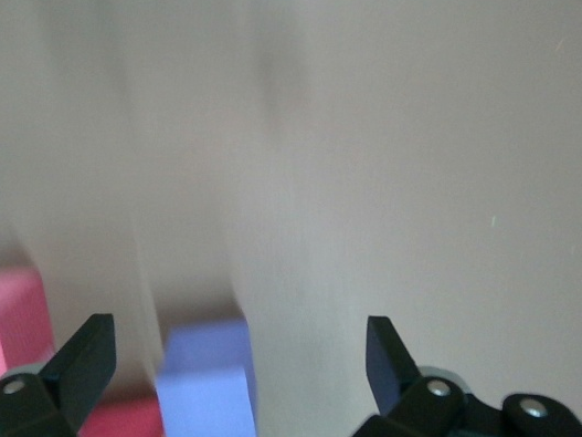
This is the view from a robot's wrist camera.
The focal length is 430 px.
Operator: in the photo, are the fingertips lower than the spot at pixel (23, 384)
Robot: no
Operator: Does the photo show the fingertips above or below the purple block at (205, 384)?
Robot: above
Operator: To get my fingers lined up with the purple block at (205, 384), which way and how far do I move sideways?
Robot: left: 2.7 centimeters
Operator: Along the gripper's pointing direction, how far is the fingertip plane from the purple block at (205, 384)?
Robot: 8.5 centimeters
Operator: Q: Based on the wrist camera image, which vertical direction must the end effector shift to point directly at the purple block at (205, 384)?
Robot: down
